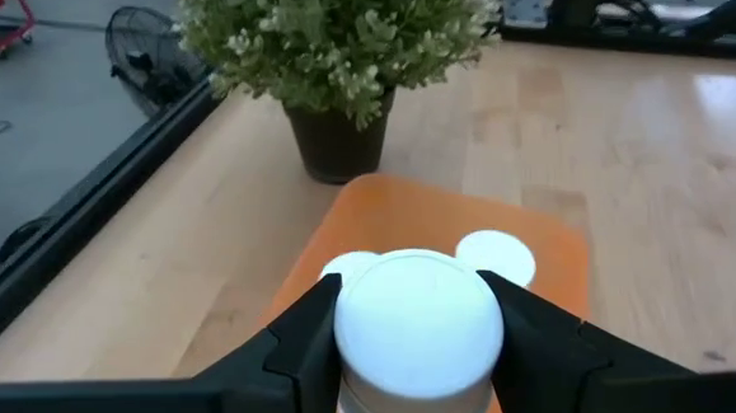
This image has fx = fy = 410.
Based on this photo, what's the distance between the surface at (225, 33) and the cap located at (416, 322)? Reply in plain English. roughly 18.9 cm
Based on this photo, what's the distance between the surface at (427, 33) and the surface at (97, 231)? Reply in plain English. roughly 27.0 cm
Based on this photo, what's the distance between the surface at (647, 236) and the surface at (88, 153)? Reply in plain English. roughly 208.1 cm
Based on this photo, what's the distance between the surface at (130, 253) and the surface at (501, 177)? Reply in plain English. roughly 28.8 cm
what is distance of the cap located at (416, 322) to the camera
Reply in plain English. It's 8.7 cm away.
Which has the larger distance to the camera, the surface at (647, 236) or the surface at (501, 177)? Reply in plain English. The surface at (501, 177), by depth.
